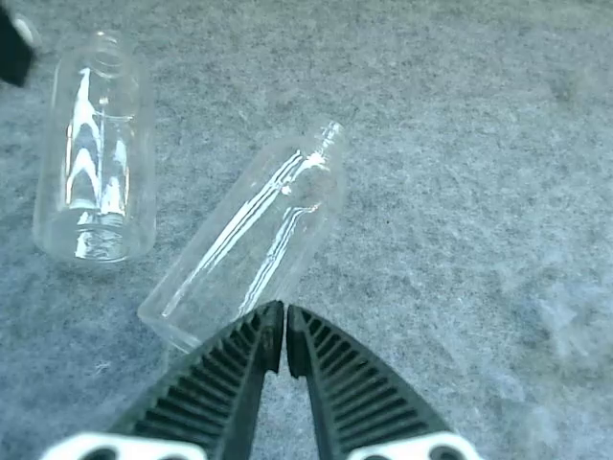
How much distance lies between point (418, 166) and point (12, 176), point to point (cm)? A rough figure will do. 19 cm.
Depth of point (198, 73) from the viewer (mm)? 236 mm.
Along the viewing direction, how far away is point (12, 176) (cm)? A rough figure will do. 20 cm.
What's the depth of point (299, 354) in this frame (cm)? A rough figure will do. 11 cm.
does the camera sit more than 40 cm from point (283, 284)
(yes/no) No.
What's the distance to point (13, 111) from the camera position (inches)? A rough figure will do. 8 in.
